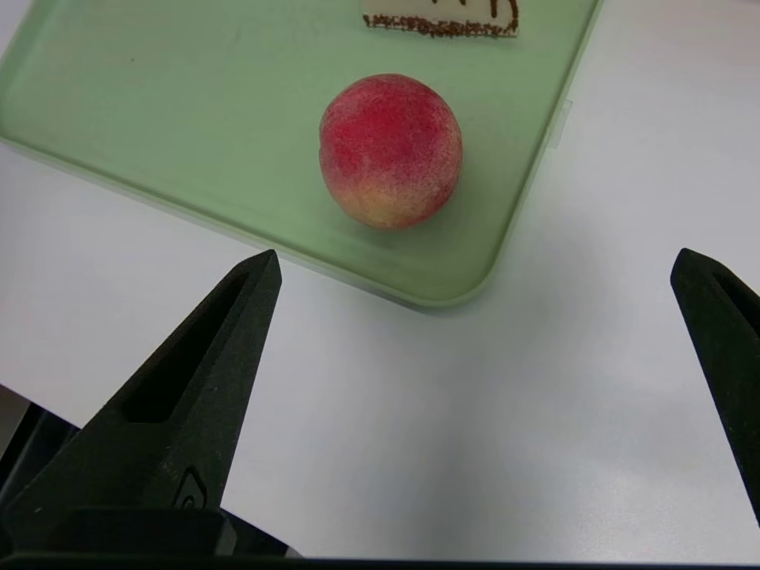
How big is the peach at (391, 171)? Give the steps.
Physical size ≈ 7.2 cm
Opposite edges: (391, 74), (391, 228)
Size in the image = 228 - 74 = 154 px
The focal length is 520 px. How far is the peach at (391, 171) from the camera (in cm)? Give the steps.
Distance = focal length · physical size / size in the image = 520 · 7.2 / 154 = 24.3 cm
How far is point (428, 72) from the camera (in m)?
0.308
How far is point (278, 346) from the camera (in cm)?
29.3
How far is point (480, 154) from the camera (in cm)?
29.2
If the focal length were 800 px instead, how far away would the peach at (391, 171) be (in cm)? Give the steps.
Distance = focal length · physical size / size in the image = 800 · 7.2 / 154 = 37.4 cm
